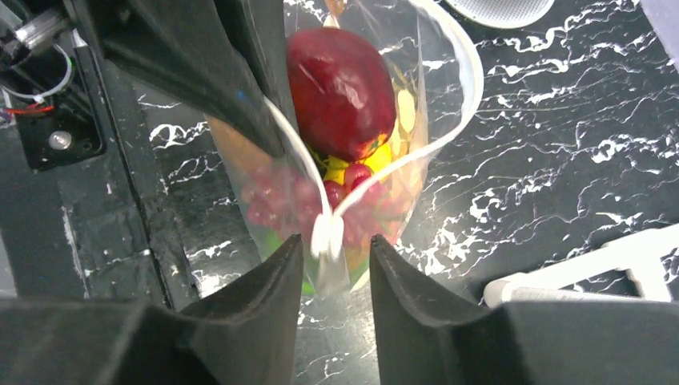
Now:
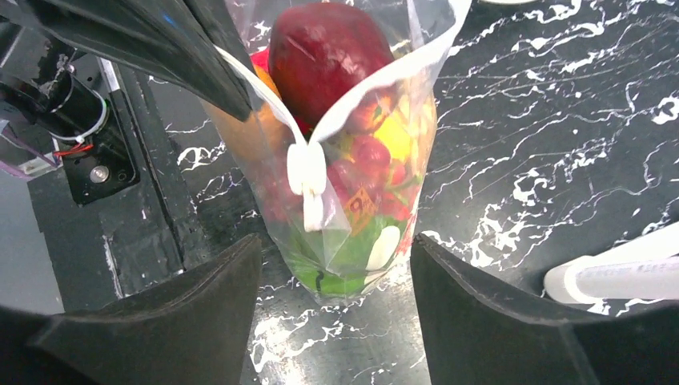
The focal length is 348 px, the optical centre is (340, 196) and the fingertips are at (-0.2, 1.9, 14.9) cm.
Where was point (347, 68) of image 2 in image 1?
[354, 105]
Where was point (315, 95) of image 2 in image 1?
[320, 123]
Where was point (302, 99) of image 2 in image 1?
[305, 122]
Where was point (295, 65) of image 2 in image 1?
[304, 92]
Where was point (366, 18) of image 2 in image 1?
[374, 54]
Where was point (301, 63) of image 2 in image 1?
[310, 92]
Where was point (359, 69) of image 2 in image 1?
[365, 108]
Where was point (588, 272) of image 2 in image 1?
[521, 291]
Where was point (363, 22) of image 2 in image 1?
[373, 61]
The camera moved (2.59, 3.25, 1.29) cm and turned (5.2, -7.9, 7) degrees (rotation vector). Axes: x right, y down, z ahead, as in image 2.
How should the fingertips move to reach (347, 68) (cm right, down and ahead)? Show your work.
Same point in image 1: (354, 105)
Lens distortion: small
Without the rotation = (354, 105) rotated by (-5.2, 7.9, -7) degrees = (392, 133)
Disparity in y = 133 - 68 = 65 px
Pixels from centre = 133 - 196 = -63 px
Depth = (focal length × move down - pixels from centre × move ahead) / disparity = (348 × 3.25 - (-63) × 1.29) / 65 = (1131 - (-81.27)) / 65 = 1212.27 / 65 = 18.7 cm
Right of the camera = (x - centre x) × depth / focal length = (347 - 340) × 18.7 / 348 = 0.4 cm
Down from the camera = (y - centre y) × depth / focal length = (68 - 196) × 18.7 / 348 = -6.9 cm
Offset = (right, down, depth) - fingertips = (0.4, -6.9, 18.7) - (-0.2, 1.9, 14.9) = (0.6, -8.8, 3.8) cm
Would closing now pinch that exact spot? no
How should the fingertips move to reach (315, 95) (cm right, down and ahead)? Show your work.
Same point in image 1: (320, 123)
Lens distortion: small
Without the rotation = (320, 123) rotated by (-5.2, 7.9, -7) degrees = (361, 155)
Disparity in y = 155 - 95 = 60 px
Pixels from centre = 155 - 196 = -41 px
Depth = (focal length × move down - pixels from centre × move ahead) / disparity = (348 × 3.25 - (-41) × 1.29) / 60 = (1131 - (-52.89)) / 60 = 1183.89 / 60 = 19.7 cm
Right of the camera = (x - centre x) × depth / focal length = (315 - 340) × 19.7 / 348 = -1.4 cm
Down from the camera = (y - centre y) × depth / focal length = (95 - 196) × 19.7 / 348 = -5.7 cm
Offset = (right, down, depth) - fingertips = (-1.4, -5.7, 19.7) - (-0.2, 1.9, 14.9) = (-1.2, -7.6, 4.8) cm
Would closing now pinch that exact spot? no
